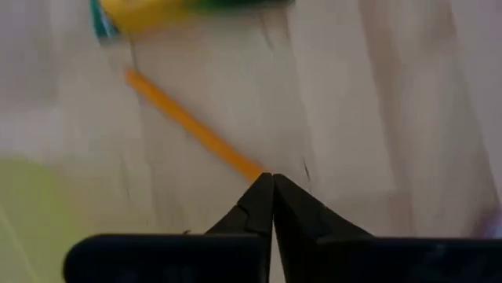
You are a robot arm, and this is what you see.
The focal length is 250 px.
Sideways, where's the orange pencil near (x=192, y=125) compared to the fingertips, in centimetres? Answer in JSON. Use signs: + is right.
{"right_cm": -4.3}
Can you tell how far the orange pencil near (x=192, y=125) is from the camera, in centimetres? Answer in JSON.
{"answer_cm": 13.8}
Vertical offset of the orange pencil near (x=192, y=125) w.r.t. gripper axis, end-effector frame. I need it in centimetres. Answer in JSON. Use signs: + is up.
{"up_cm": 1.8}
